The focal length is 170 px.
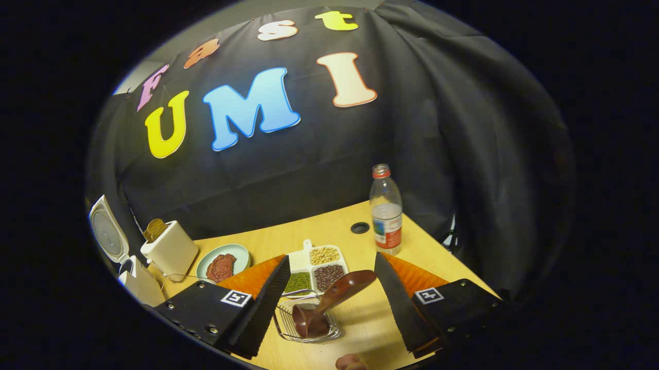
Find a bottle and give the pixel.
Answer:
[386,210]

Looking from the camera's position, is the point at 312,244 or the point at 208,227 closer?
the point at 312,244

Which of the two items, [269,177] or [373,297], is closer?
[373,297]

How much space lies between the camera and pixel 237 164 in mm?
518

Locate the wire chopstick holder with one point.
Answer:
(335, 334)

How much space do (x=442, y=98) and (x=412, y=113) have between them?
154 millimetres

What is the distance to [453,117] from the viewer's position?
1.362 ft

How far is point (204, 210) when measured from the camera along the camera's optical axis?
0.54 m

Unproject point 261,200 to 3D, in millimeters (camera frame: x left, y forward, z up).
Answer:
(254, 570, -52)

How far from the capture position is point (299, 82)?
467 millimetres

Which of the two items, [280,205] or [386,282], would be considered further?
[280,205]

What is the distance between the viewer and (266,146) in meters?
0.52

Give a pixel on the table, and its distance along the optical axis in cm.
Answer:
(360,241), 38.5 cm

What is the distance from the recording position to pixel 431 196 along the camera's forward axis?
57.3cm

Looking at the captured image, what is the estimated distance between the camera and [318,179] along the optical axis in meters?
0.58

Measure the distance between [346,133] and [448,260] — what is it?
52.4cm

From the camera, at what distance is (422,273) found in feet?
0.30

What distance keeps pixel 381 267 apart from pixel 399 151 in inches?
21.72

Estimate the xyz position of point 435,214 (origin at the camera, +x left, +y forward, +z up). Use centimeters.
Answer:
(-43.8, 58.0, -12.4)

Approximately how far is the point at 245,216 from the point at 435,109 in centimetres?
88.0
